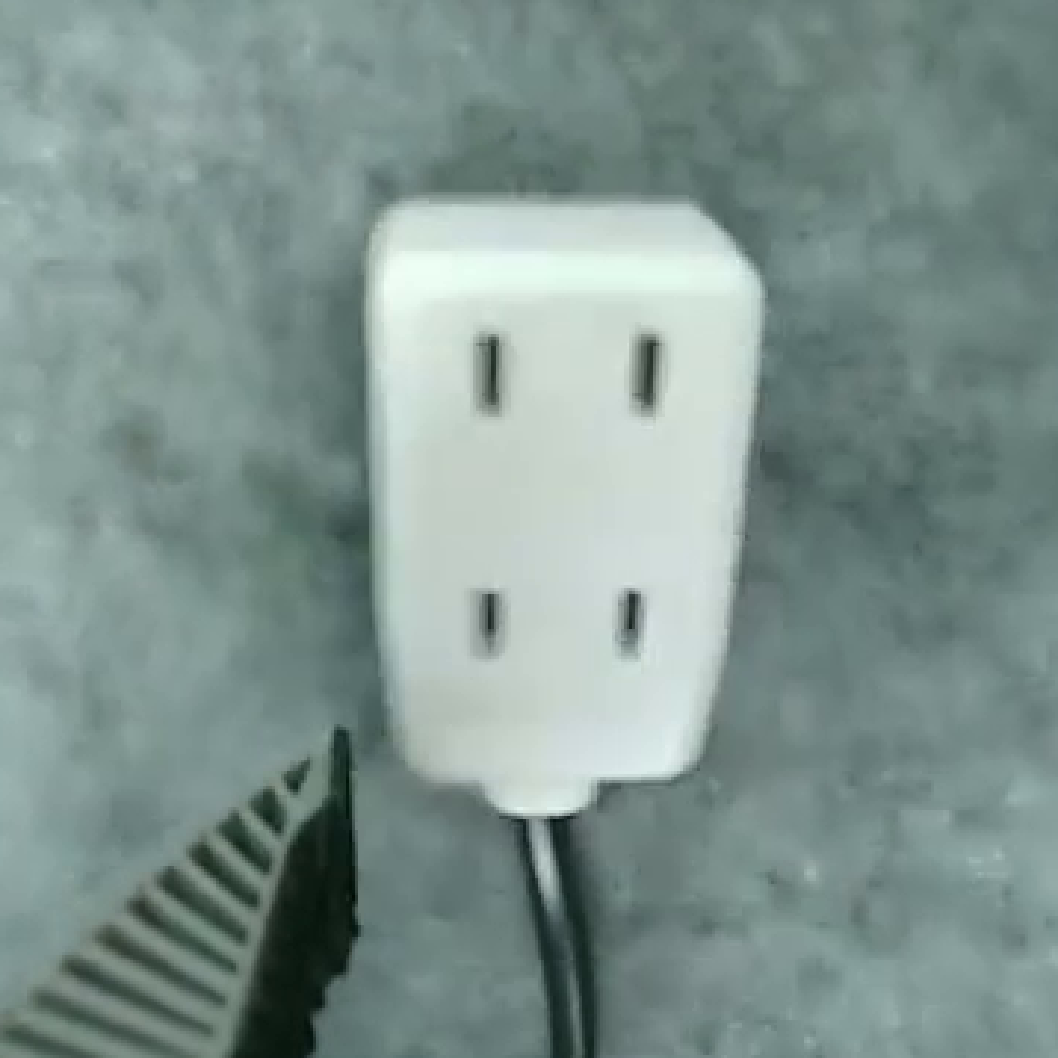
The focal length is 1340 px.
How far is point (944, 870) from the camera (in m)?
0.139
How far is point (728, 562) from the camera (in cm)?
10.7
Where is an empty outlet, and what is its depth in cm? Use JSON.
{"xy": [560, 492], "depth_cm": 10.3}
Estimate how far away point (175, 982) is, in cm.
9.0
